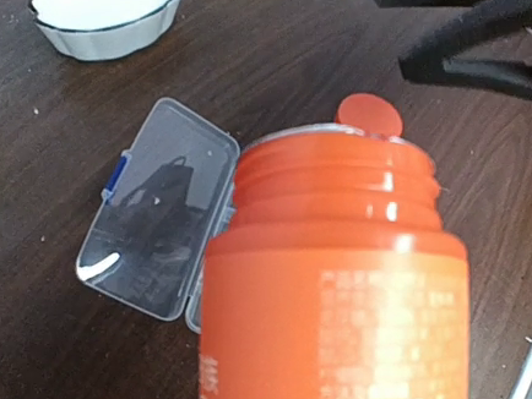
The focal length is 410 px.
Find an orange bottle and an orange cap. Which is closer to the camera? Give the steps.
Orange bottle: at (334, 359), depth ~ 5.5 cm
Orange cap: at (367, 111), depth ~ 30.6 cm
Compare the depths: 5.5 < 30.6
Closer: orange bottle
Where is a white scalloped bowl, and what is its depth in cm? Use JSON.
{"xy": [110, 4], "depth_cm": 31.0}
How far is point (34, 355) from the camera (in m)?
0.197
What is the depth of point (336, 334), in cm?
5.5
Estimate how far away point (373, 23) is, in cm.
38.7
